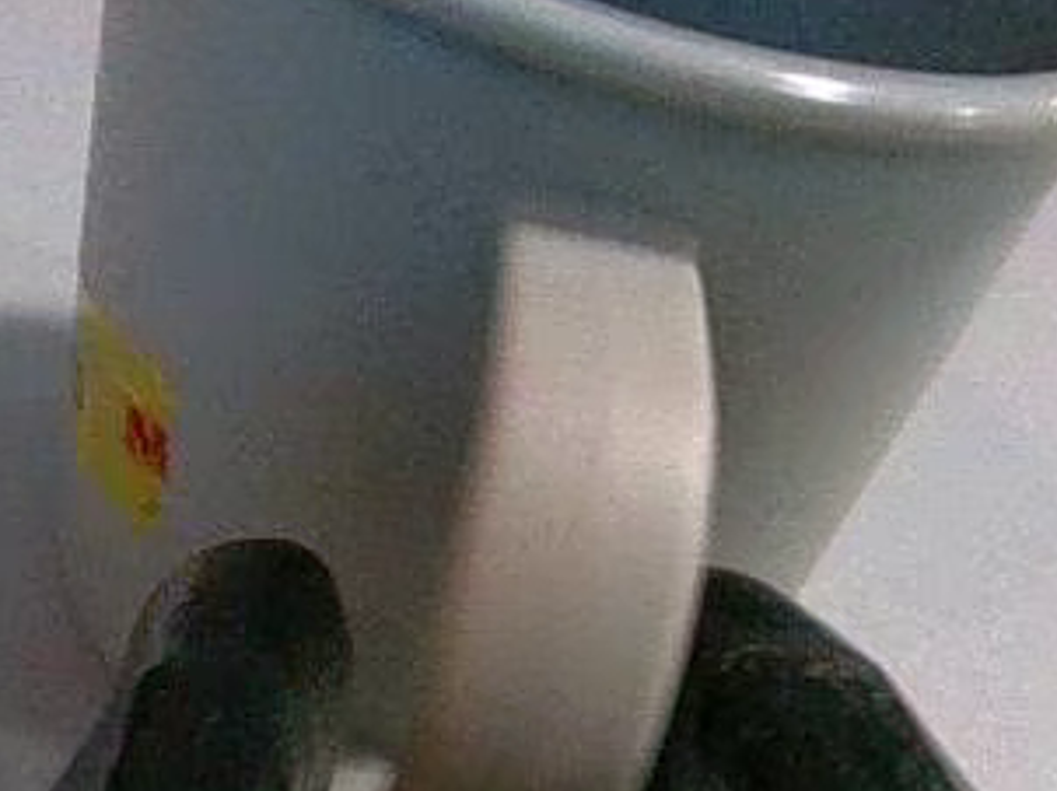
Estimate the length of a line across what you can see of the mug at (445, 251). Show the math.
Physical span ~ 7.4 cm
Edges: (102, 8), (833, 526)
Apparent span = sqrt((833 - 102)**2 + (526 - 8)**2) = 896 px
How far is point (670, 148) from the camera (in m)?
0.088
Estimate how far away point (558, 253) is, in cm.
8.8
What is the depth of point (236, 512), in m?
0.121
